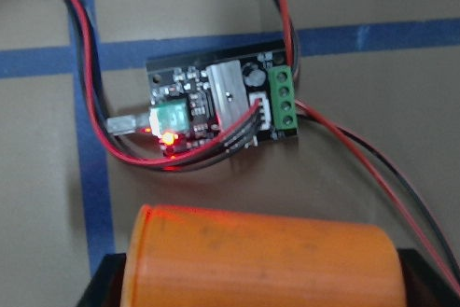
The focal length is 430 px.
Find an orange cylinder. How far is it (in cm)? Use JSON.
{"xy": [262, 268], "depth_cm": 10.7}
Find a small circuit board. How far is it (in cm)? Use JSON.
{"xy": [220, 110], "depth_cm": 14.7}
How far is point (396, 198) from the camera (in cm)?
16.5
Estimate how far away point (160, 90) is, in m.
0.153
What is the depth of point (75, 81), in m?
0.157
